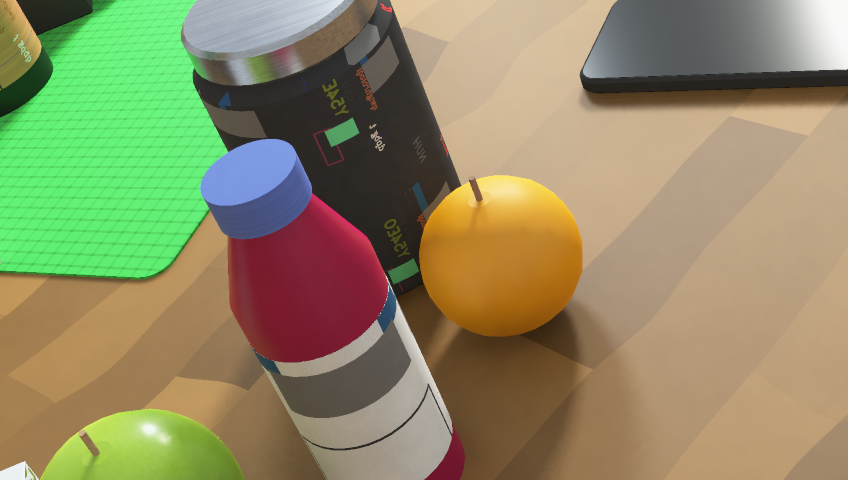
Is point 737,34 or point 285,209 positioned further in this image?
point 737,34

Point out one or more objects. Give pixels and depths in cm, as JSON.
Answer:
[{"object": "bottle", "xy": [327, 324], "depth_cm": 40.2}]

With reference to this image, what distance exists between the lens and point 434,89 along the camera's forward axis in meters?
0.657

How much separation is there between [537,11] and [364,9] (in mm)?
213

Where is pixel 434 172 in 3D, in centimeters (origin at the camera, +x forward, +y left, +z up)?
(52.9, -0.4, 2.6)

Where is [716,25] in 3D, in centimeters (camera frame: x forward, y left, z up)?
(60.7, -13.1, 9.6)

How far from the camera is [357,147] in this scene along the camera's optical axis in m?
0.498

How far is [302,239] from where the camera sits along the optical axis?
15.54 inches

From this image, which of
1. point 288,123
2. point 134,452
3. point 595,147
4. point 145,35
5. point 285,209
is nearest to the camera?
point 285,209

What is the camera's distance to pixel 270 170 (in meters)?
0.390

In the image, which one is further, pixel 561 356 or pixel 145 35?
pixel 145 35

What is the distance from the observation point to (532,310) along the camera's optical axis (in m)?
0.482

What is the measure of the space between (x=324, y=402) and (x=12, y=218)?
0.328 m

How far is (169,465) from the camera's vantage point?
0.428 metres

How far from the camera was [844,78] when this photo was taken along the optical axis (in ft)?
1.822

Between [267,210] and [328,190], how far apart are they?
0.401 feet

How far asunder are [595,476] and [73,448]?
0.563 ft

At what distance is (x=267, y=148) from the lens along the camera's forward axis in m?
0.399
